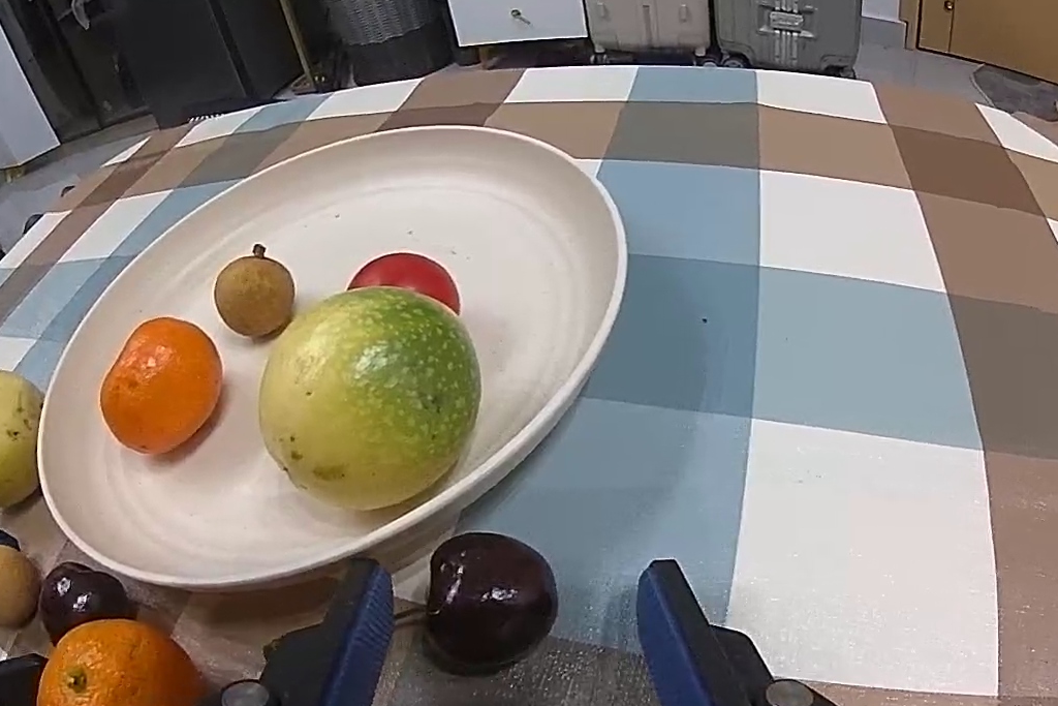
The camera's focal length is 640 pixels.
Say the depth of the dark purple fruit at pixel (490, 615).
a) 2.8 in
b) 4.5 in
b)

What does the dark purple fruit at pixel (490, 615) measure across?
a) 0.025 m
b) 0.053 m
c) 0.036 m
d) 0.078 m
a)

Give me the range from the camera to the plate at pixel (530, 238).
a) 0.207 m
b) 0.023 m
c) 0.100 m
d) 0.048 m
a)

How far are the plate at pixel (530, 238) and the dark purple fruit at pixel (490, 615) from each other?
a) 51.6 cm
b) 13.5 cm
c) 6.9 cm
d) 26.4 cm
b)

